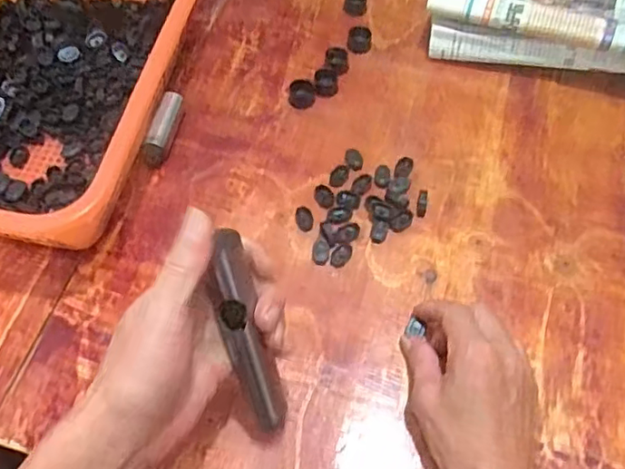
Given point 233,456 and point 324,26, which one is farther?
point 324,26

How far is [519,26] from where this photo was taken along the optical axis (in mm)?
563

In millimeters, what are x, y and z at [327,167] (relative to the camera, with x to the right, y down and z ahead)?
(13, -62, 543)

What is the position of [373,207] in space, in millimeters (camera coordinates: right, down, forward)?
(53, -24, 520)

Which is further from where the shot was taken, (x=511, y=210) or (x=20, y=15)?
(x=20, y=15)

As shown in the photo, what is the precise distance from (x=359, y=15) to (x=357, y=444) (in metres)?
0.447

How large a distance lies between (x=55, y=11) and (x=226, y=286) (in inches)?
17.25

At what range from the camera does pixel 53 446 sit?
0.300 m

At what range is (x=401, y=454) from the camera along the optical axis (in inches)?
16.66

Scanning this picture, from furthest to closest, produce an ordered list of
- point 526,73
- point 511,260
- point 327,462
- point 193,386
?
point 526,73 > point 511,260 > point 327,462 > point 193,386

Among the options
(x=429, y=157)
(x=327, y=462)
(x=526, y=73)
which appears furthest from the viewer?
(x=526, y=73)

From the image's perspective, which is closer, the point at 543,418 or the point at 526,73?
the point at 543,418

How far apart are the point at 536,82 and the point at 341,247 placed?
0.910 feet

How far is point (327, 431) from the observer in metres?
0.430

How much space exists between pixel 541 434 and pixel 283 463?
0.184 metres

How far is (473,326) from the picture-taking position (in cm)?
40.7

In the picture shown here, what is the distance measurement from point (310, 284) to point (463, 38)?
297 mm

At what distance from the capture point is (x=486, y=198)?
52.8 centimetres

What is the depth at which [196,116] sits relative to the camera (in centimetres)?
57.7

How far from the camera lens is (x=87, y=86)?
576 mm

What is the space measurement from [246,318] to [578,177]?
0.348 m

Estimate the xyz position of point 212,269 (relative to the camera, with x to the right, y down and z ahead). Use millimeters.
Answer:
(-56, 20, 333)

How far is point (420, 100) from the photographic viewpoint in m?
0.582
